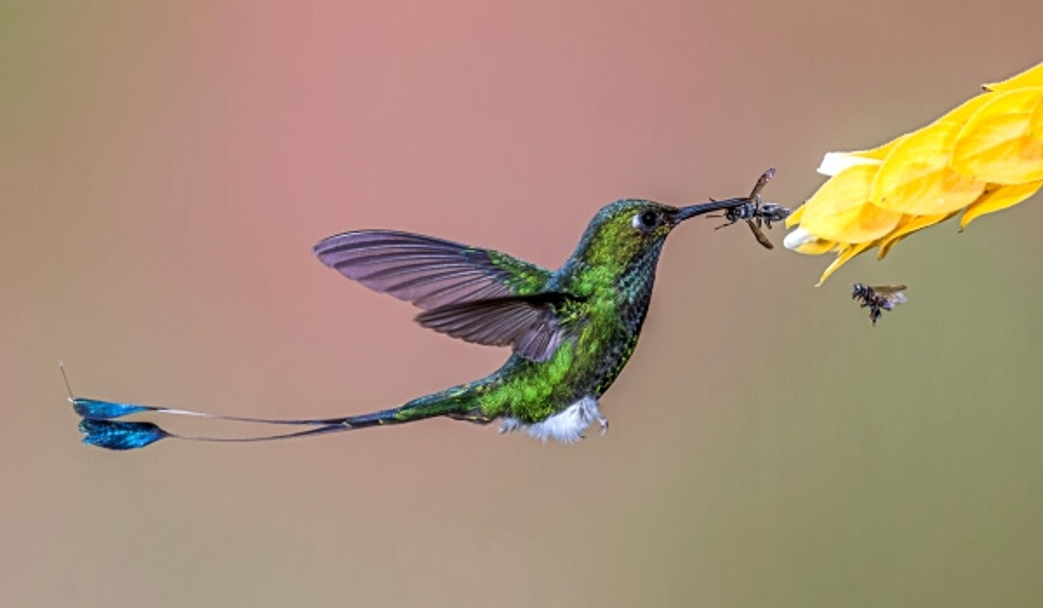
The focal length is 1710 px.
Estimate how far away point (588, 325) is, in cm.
31.5
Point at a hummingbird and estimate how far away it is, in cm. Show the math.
Position in the image: (491, 313)
Opposite edges: (84, 433), (746, 204)
Size in pixels = √((746 - 84)² + (433 - 204)²) = 700 px
Physical size ≈ 12.9 cm
Distance = focal length × physical size / size in pixels = 1710 × 12.9 / 700 = 31.5 cm
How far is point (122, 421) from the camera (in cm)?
28.4
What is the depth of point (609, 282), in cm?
31.3
